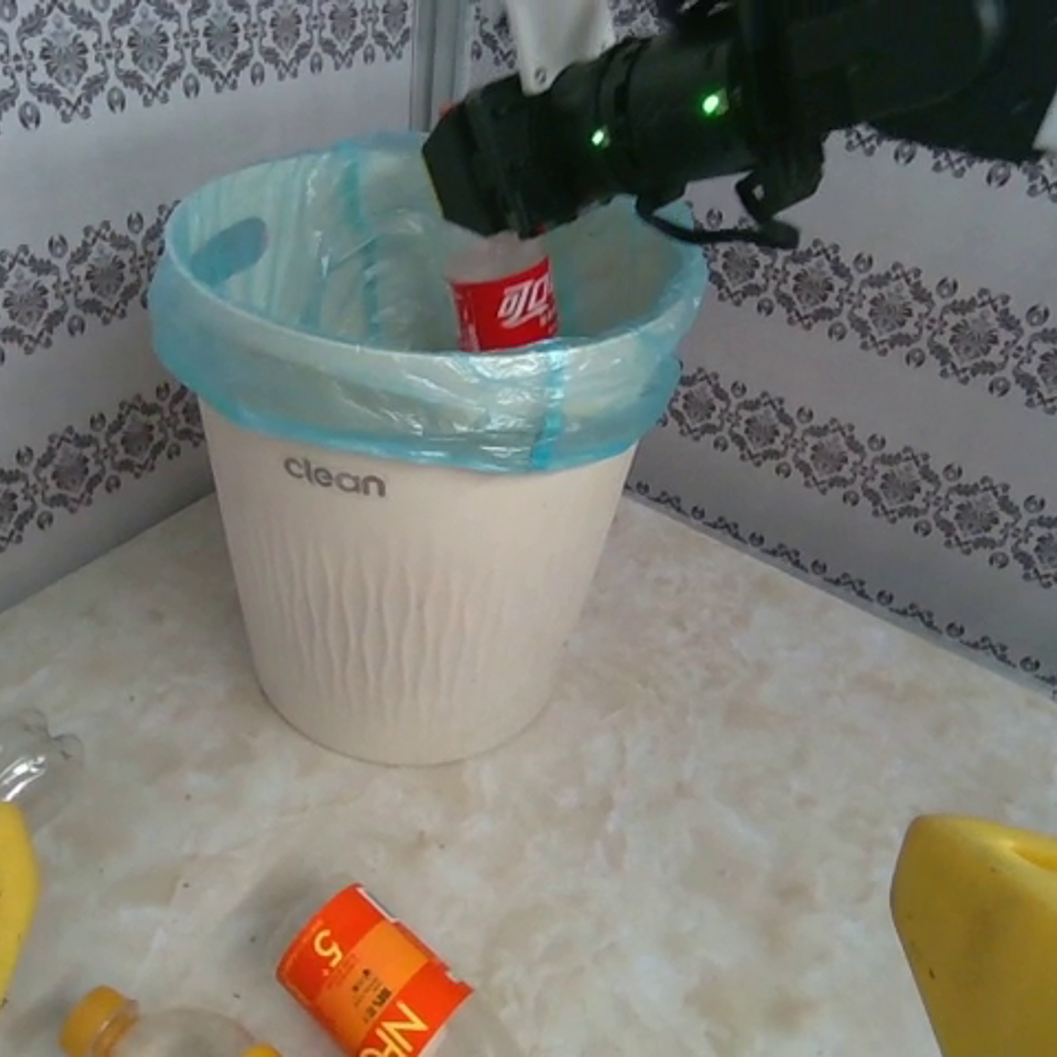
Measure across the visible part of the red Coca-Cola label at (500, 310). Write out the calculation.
Physical size ≈ 5.1 cm
Opposite edges: (458, 321), (552, 297)
Size in the image = √((552 - 458)² + (321 - 297)²) = 97 px
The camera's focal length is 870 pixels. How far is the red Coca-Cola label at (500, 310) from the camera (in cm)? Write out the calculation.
Distance = focal length × physical size / size in the image = 870 × 5.1 / 97 = 45.7 cm
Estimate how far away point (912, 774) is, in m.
0.566
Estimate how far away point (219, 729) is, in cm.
55.3
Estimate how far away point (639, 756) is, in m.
0.561
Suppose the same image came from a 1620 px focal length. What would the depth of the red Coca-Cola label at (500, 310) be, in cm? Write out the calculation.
Distance = focal length × physical size / size in the image = 1620 × 5.1 / 97 = 85.2 cm
